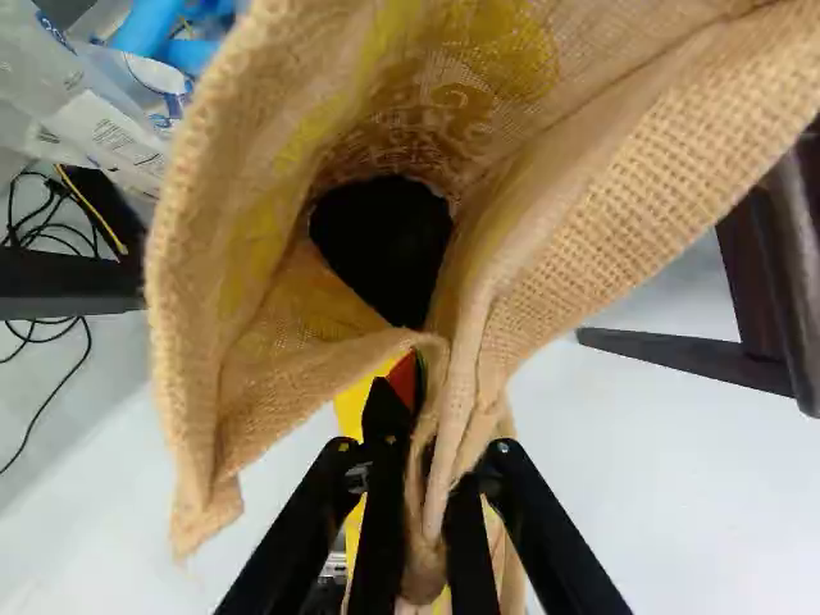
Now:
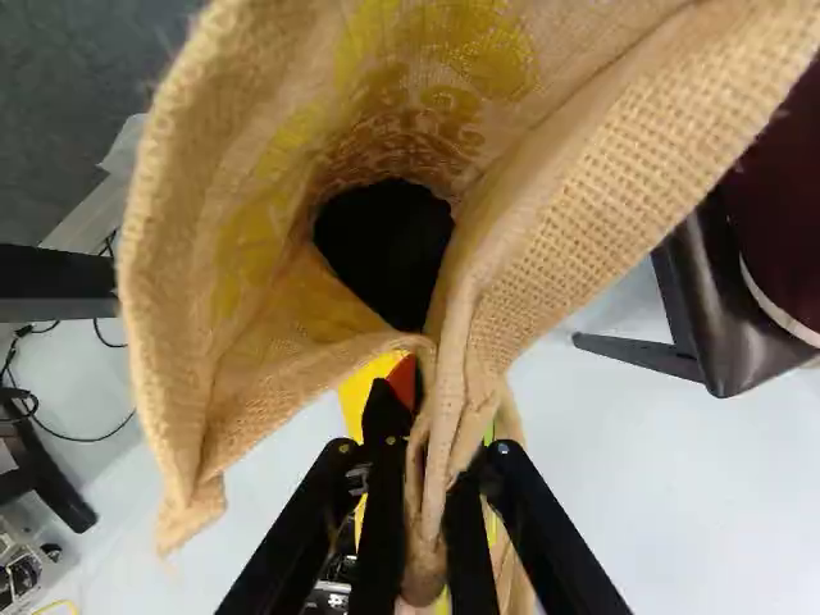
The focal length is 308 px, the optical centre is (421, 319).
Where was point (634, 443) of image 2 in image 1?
[648, 454]
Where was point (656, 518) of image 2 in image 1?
[671, 537]
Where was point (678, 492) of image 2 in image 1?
[695, 506]
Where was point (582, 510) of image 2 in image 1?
[589, 536]
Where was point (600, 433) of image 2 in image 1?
[609, 445]
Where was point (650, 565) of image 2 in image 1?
[664, 590]
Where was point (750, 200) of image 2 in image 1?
out of view
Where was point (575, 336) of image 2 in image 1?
[580, 331]
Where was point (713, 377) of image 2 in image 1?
[814, 390]
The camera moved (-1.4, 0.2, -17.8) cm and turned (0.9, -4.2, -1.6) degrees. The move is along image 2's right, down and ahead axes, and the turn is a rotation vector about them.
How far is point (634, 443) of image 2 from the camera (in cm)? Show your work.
Match in image 1: (648, 454)
Lens distortion: small
Without the rotation = (648, 454) rotated by (-0.9, 4.2, 1.6) degrees = (683, 475)
Shift in x = 683 - 634 = 49 px
Pixels from centre = 683 - 421 = 262 px
Depth = (focal length · move right - pixels from centre · move ahead) / shift = (308 · (-1.4) - 262 · (-17.8)) / 49 = (-431.2 - (-4663.6)) / 49 = 4232.4 / 49 = 86.4 cm
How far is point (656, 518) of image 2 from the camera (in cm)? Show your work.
Match in image 1: (671, 537)
Lens distortion: too large to triangulate
Depth by eye ≈ 87.7 cm
